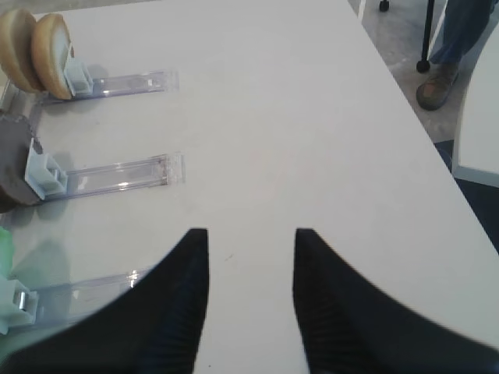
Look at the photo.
- The patties at [13, 167] within 20 centimetres of the fingers' ends? True or false?
- false
